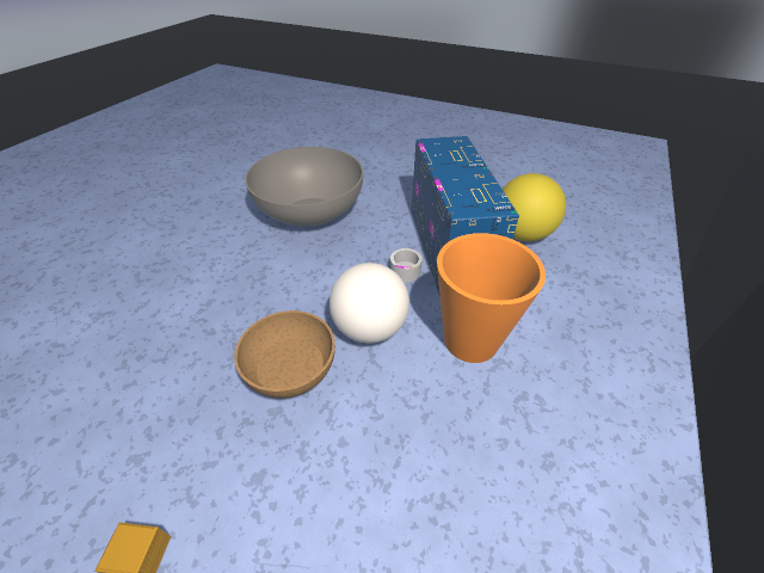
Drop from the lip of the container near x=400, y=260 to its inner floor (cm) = 1.5
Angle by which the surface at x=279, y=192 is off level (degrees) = 40
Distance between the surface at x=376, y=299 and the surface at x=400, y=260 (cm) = 12.2
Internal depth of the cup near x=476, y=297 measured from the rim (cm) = 8.5
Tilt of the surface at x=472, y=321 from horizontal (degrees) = 80
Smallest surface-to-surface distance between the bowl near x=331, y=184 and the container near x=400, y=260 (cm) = 7.6
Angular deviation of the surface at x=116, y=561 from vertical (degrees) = 90
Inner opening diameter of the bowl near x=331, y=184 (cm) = 12.7
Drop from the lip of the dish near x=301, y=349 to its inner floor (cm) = 2.4
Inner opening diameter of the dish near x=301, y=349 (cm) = 7.2
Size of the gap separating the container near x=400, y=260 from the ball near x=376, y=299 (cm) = 3.5
